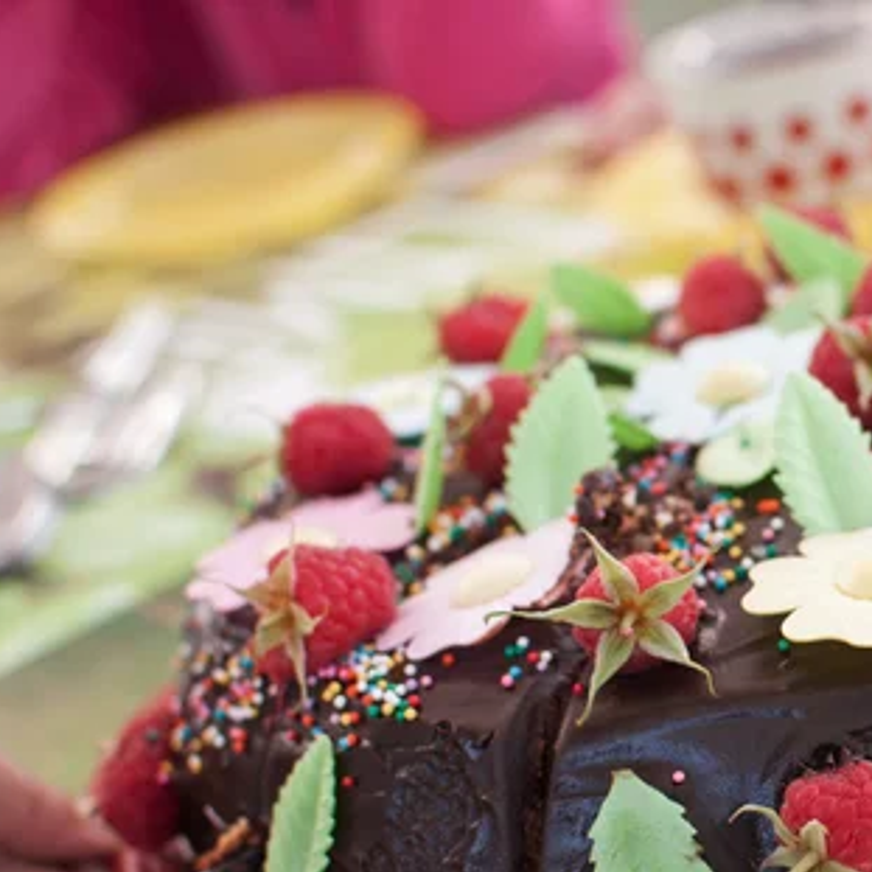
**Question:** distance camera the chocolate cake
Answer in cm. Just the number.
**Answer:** 46.5

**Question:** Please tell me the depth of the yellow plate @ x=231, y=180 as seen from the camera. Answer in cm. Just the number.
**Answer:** 100.3

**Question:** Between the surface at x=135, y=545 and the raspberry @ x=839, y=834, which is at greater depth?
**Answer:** surface at x=135, y=545

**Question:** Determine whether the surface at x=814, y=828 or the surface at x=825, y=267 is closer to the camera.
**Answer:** surface at x=814, y=828

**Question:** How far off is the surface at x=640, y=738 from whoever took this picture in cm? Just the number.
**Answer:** 46.7

